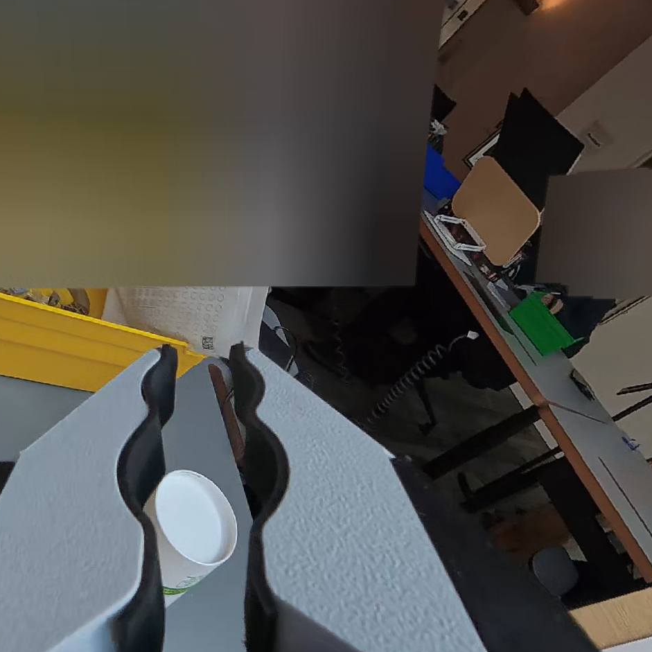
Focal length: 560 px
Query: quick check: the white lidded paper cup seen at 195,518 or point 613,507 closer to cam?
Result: The white lidded paper cup seen at 195,518 is in front.
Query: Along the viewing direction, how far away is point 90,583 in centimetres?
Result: It's 6.5 cm away.
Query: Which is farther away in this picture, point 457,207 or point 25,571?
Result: Point 457,207 is further.
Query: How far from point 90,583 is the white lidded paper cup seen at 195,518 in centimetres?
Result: Around 26.7 cm.
